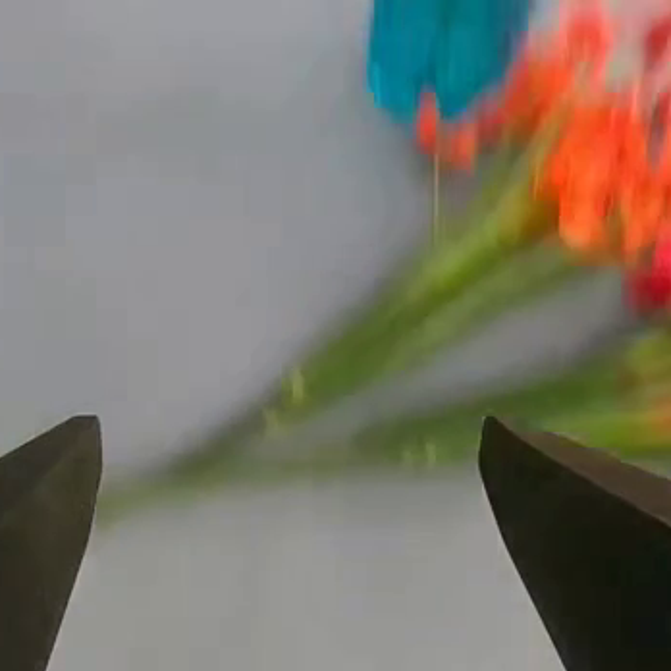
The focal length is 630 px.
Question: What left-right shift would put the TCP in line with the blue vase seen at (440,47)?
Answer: 0.063 m right.

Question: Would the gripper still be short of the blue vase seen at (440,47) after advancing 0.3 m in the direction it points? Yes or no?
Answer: No.

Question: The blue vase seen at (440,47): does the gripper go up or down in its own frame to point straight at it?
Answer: Up.

